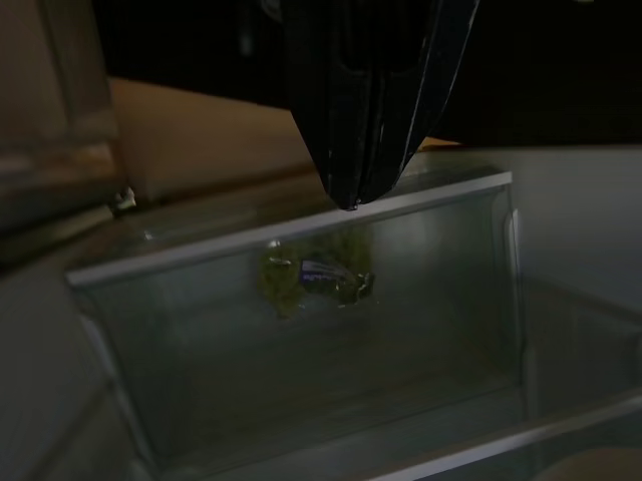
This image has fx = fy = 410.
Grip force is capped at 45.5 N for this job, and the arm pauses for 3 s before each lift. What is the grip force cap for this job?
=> The grip force is capped at 45.5 N.
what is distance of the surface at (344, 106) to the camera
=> 75 mm.
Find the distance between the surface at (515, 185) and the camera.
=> 461 mm.
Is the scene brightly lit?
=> No, the scene is quite dark.
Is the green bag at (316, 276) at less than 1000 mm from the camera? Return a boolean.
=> True
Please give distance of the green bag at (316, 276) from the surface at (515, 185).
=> 271 mm.
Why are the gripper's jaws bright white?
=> The gripper's jaws are actually black, not white.
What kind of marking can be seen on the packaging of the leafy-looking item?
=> There is a purplish label with lighter marks on it.
